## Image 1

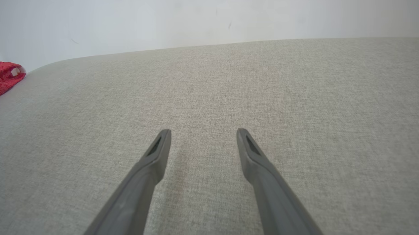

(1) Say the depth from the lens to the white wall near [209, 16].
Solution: about 17.3 inches
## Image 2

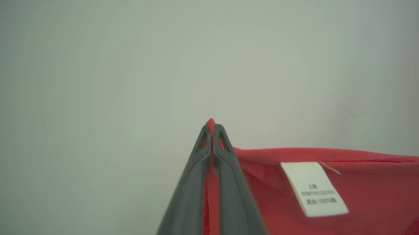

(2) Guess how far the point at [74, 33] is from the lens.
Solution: about 11.0 inches
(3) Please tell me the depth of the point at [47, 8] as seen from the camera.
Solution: about 10.4 inches
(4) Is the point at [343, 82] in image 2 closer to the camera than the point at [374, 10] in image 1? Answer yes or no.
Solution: no
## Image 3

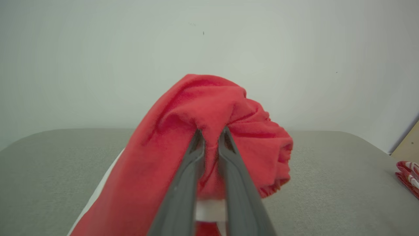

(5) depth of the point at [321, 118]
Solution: about 26.9 inches
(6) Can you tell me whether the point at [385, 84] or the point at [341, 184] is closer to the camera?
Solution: the point at [341, 184]
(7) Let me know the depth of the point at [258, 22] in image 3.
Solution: about 18.0 inches
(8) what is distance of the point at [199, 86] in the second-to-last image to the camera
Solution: about 13.5 inches
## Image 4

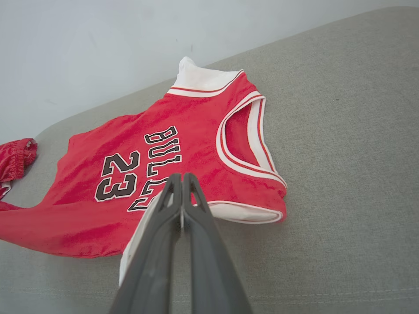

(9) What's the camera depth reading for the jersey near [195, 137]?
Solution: about 13.1 inches
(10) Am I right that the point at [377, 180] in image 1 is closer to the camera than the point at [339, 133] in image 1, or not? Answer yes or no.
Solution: yes
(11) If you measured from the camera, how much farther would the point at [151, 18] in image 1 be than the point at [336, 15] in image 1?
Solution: about 3.8 inches
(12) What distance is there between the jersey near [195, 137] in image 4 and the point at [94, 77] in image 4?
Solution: about 21.6 inches
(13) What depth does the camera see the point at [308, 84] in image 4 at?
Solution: about 13.4 inches
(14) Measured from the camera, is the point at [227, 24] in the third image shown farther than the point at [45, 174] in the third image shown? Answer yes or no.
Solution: yes
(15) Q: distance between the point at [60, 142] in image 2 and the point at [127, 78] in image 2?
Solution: about 7.3 inches
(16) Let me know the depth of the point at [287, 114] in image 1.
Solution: about 5.5 inches
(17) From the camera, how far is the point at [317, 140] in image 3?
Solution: about 19.2 inches
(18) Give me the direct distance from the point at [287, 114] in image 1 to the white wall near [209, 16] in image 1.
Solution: about 15.8 inches
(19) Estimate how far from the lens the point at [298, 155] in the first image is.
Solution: about 4.4 inches
